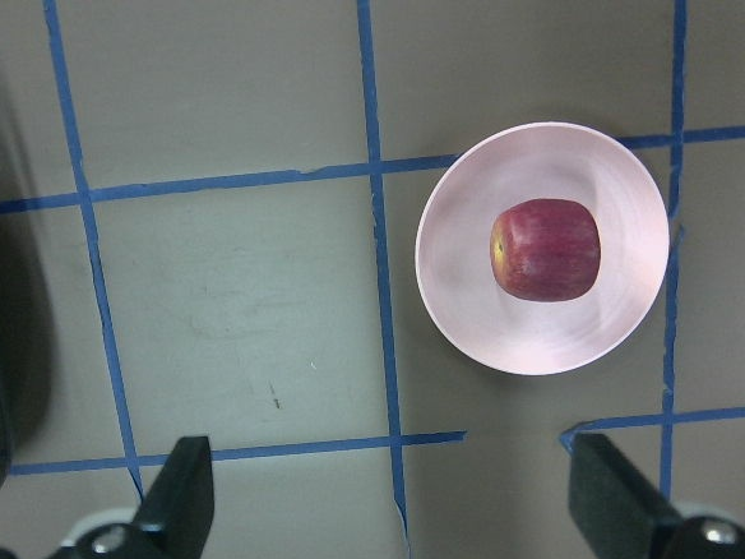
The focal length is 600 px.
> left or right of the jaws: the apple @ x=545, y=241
Right.
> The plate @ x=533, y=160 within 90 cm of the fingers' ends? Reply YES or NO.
YES
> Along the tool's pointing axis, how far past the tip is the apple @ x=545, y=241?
Still 26.5 cm.
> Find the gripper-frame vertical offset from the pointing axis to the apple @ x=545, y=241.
Move 2.8 cm up.
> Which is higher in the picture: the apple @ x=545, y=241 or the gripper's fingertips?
The apple @ x=545, y=241 is higher in the picture.
